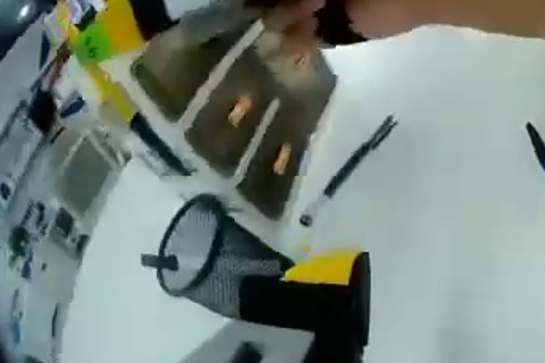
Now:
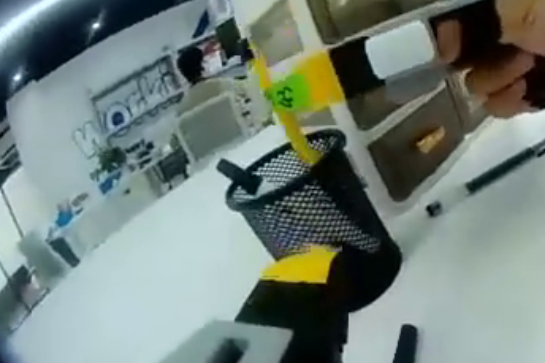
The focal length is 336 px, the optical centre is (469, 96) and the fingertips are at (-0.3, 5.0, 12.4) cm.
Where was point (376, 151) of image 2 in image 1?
[242, 186]
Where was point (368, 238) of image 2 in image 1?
[268, 262]
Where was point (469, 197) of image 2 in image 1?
[330, 201]
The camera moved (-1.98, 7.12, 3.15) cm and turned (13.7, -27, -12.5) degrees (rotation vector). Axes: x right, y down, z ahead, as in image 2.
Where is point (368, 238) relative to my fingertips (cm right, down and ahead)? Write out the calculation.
In image 1: (268, 262)
Lens distortion: too large to triangulate
Depth ≈ 18.8 cm
Right of the camera ≈ -6.2 cm
Down from the camera ≈ 8.8 cm
Offset = (right, down, depth) - fingertips = (-6.2, 8.8, 18.8) - (-0.3, 5.0, 12.4) = (-5.9, 3.8, 6.4) cm
Between the fingers? no
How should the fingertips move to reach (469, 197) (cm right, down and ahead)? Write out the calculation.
In image 1: (330, 201)
Lens distortion: noticeable, but triangulation still works here
Without the rotation = (330, 201) rotated by (-13.7, 27, 12.5) degrees = (462, 267)
Shift in y = 267 - 197 = 70 px
Pixels from centre = 267 - 96 = 171 px
Depth = (focal length × move down - pixels from centre × move ahead) / shift = (336 × 7.12 - 171 × 3.15) / 70 = (2392.32 - 538.65) / 70 = 1853.67 / 70 = 26.5 cm
Right of the camera ≈ 0.0 cm
Down from the camera ≈ 8.2 cm
Offset = (right, down, depth) - fingertips = (0.0, 8.2, 26.5) - (-0.3, 5.0, 12.4) = (0.3, 3.2, 14.1) cm
Between the fingers? no
